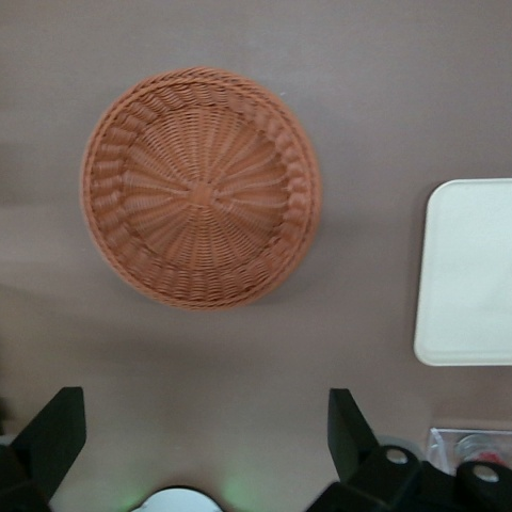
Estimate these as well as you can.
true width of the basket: 289 millimetres.
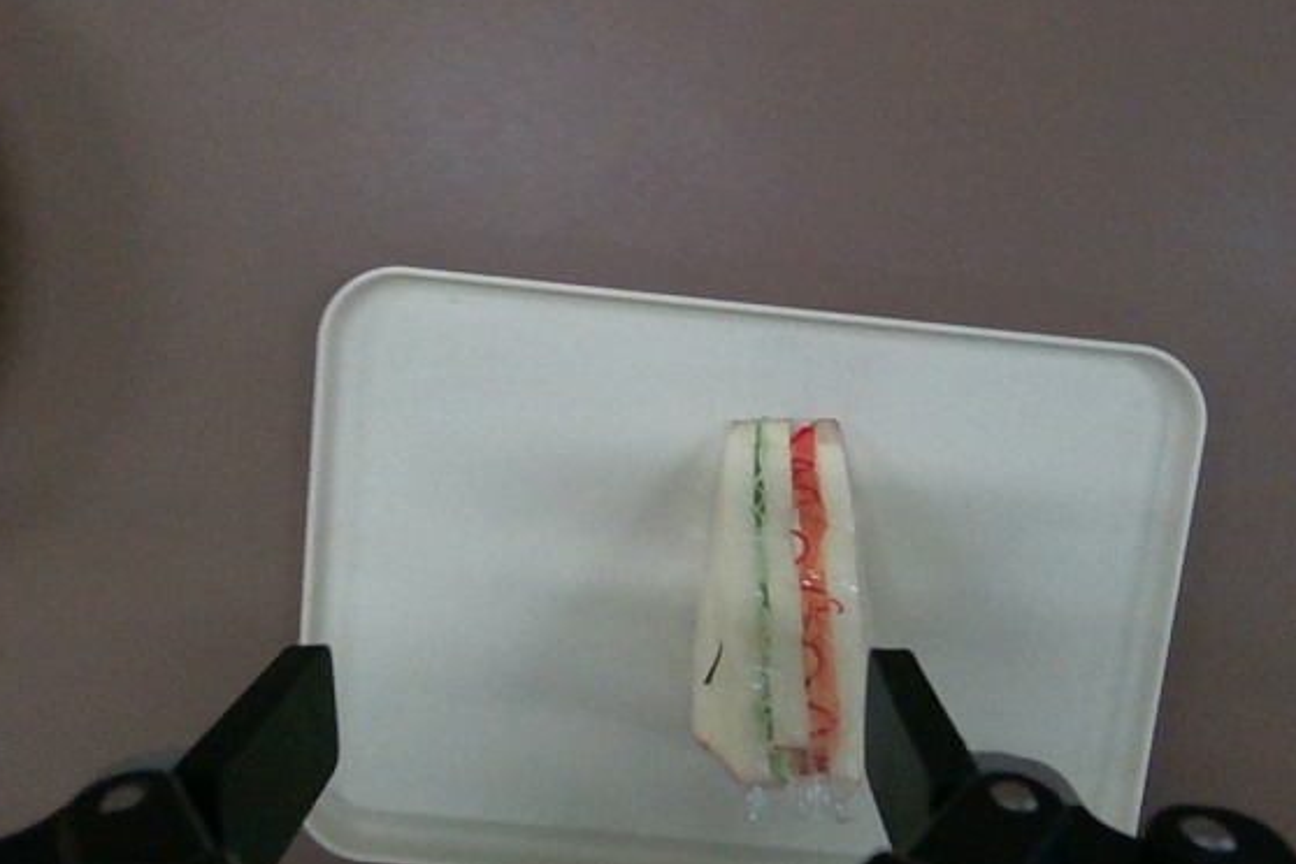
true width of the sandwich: 65 millimetres.
